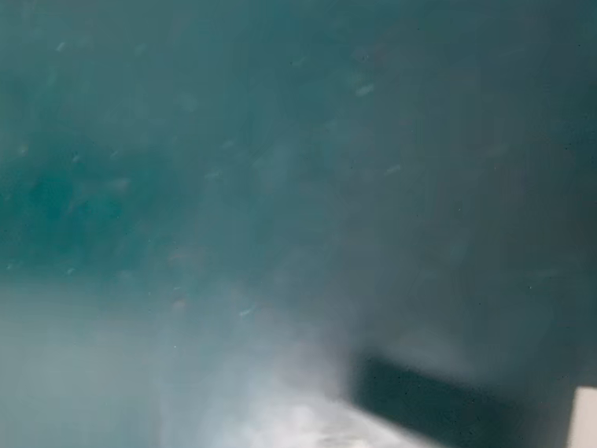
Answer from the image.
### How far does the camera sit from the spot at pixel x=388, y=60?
The spot at pixel x=388, y=60 lies at roughly 106 mm from the camera.

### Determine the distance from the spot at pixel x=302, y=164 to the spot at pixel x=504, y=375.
The spot at pixel x=302, y=164 and the spot at pixel x=504, y=375 sit about 56 mm from each other.

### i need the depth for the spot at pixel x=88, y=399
Along the camera's viewing axis, the spot at pixel x=88, y=399 is 157 mm out.

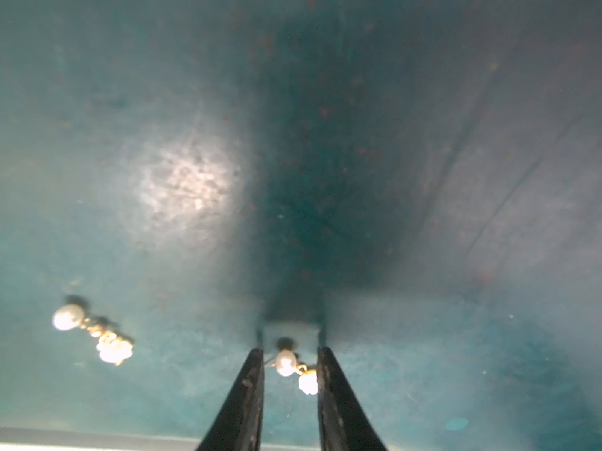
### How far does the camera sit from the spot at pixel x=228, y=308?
The spot at pixel x=228, y=308 lies at roughly 89 mm from the camera.

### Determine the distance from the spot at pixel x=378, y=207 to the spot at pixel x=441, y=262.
The spot at pixel x=378, y=207 and the spot at pixel x=441, y=262 sit about 29 mm from each other.

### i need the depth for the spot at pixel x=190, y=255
Along the camera's viewing axis, the spot at pixel x=190, y=255 is 77 mm out.

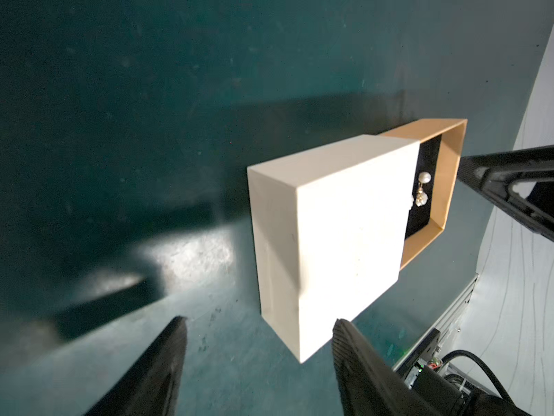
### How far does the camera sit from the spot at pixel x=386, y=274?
The spot at pixel x=386, y=274 lies at roughly 155 mm from the camera.

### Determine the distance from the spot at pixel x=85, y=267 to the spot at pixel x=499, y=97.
The spot at pixel x=85, y=267 and the spot at pixel x=499, y=97 sit about 436 mm from each other.

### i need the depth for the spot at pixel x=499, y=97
Along the camera's viewing axis, the spot at pixel x=499, y=97 is 306 mm out.

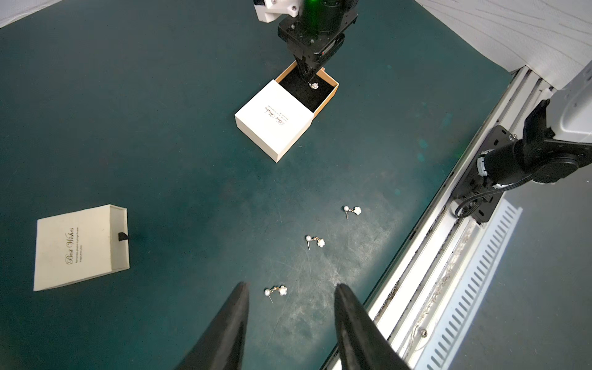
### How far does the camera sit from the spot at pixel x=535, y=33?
The spot at pixel x=535, y=33 lies at roughly 444 mm from the camera.

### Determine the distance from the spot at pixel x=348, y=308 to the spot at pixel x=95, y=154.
The spot at pixel x=348, y=308 and the spot at pixel x=95, y=154 sit about 405 mm from each other.

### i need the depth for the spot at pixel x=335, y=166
Along the camera's viewing axis, the spot at pixel x=335, y=166 is 357 mm out.

